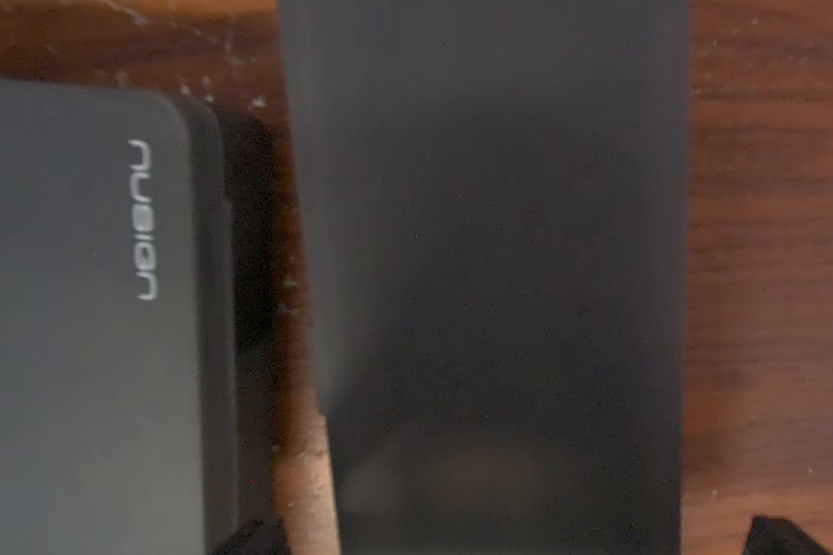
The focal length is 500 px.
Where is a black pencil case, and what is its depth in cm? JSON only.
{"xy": [485, 165], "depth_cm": 9.0}
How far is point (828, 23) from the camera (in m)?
0.11
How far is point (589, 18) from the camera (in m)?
0.09
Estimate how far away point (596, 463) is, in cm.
9.6
